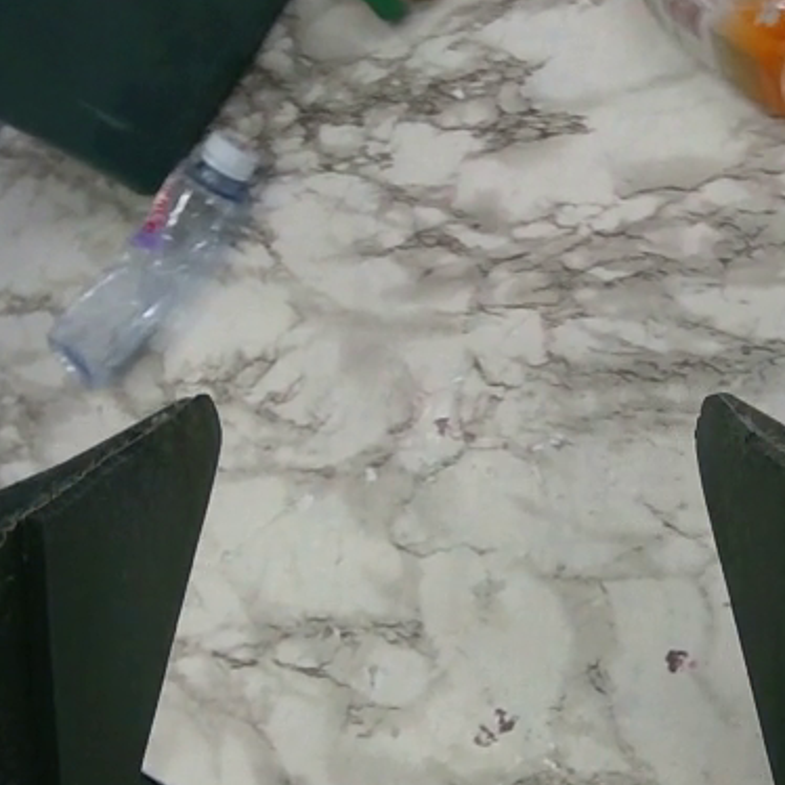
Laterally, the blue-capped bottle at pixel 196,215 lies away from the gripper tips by 6.7 inches to the left.
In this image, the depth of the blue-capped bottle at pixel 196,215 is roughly 20.0 inches.
